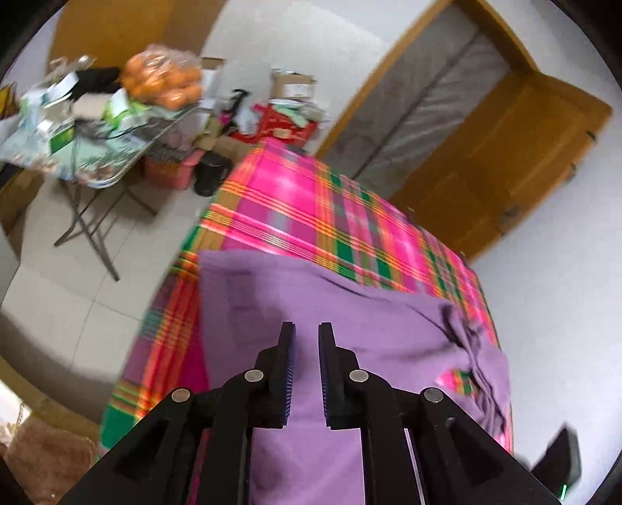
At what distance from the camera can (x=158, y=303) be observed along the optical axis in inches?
6.91

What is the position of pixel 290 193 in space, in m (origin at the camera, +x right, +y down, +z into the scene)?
(-0.030, -0.115, 0.360)

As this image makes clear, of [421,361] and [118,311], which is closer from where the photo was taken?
[421,361]

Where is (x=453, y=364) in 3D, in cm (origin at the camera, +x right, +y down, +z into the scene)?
(21.8, 14.7, 29.7)

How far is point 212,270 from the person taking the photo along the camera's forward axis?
0.680ft

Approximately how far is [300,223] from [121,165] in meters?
0.424

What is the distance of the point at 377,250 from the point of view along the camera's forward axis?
15.46 inches

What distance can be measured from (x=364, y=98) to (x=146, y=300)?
4.935 feet

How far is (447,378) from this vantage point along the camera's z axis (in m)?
0.304

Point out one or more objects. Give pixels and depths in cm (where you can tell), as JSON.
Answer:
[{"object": "folding table", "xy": [97, 155]}, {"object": "purple garment", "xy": [311, 303], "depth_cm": 24.0}, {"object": "wooden door", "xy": [505, 155]}]

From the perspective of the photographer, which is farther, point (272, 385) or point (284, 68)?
point (284, 68)

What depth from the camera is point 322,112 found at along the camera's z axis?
107.4 cm

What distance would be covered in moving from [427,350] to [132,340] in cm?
87.1

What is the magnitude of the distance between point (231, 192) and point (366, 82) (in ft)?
4.210

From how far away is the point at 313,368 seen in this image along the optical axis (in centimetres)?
19.8

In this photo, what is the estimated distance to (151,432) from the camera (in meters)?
0.047

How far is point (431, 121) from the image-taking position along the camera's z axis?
4.603ft

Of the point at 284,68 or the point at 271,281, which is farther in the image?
the point at 284,68
